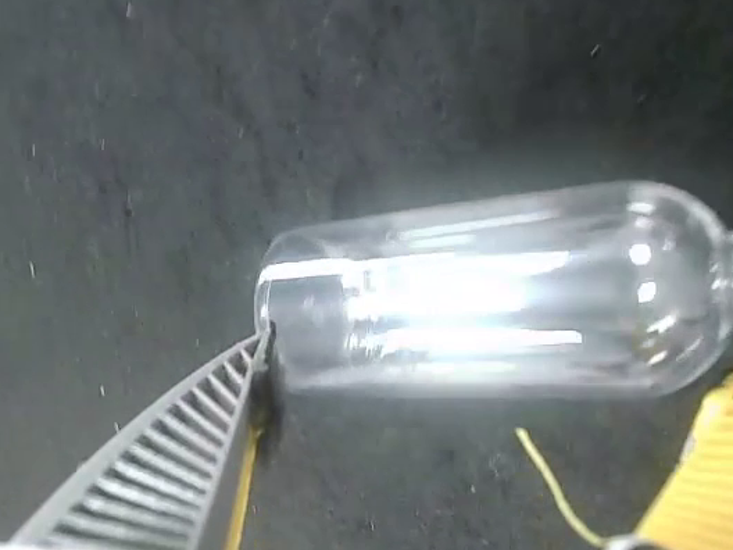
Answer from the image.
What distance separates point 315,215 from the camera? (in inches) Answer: 8.4
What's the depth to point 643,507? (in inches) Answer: 7.6
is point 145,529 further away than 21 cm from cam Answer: no
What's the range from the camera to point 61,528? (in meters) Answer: 0.085
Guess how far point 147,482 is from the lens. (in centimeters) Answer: 9.2
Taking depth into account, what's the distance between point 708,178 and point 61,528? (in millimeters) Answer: 156
